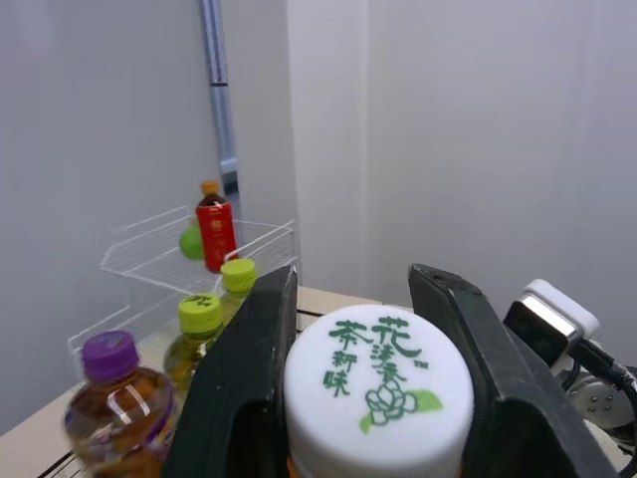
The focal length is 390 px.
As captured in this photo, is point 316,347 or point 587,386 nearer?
point 316,347

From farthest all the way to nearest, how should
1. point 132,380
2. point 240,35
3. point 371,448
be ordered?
point 240,35 → point 132,380 → point 371,448

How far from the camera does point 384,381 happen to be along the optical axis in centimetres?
6.1

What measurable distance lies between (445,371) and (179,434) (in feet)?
0.133

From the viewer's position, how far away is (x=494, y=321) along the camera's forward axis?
0.230 ft

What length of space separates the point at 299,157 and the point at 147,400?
2.851ft

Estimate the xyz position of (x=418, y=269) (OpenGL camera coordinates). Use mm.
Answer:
(23, -7, -91)

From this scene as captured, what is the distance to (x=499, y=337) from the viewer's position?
66 millimetres

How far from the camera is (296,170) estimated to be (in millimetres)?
1038

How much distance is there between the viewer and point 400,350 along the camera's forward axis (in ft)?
0.214

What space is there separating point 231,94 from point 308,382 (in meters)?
1.087

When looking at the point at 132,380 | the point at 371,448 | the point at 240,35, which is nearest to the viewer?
the point at 371,448

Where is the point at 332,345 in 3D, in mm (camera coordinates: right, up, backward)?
(2, -18, -67)

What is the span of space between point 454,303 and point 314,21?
3.484 ft

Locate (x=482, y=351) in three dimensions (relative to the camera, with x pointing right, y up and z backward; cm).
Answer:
(2.7, -1.8, -6.4)

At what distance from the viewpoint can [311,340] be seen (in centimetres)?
6.8

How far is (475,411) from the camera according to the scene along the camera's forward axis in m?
0.061

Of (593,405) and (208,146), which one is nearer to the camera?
(593,405)

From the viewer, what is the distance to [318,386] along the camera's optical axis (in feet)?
0.201

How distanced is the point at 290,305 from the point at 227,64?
1069mm

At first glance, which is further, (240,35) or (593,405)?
(240,35)

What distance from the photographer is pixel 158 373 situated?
10.13 inches
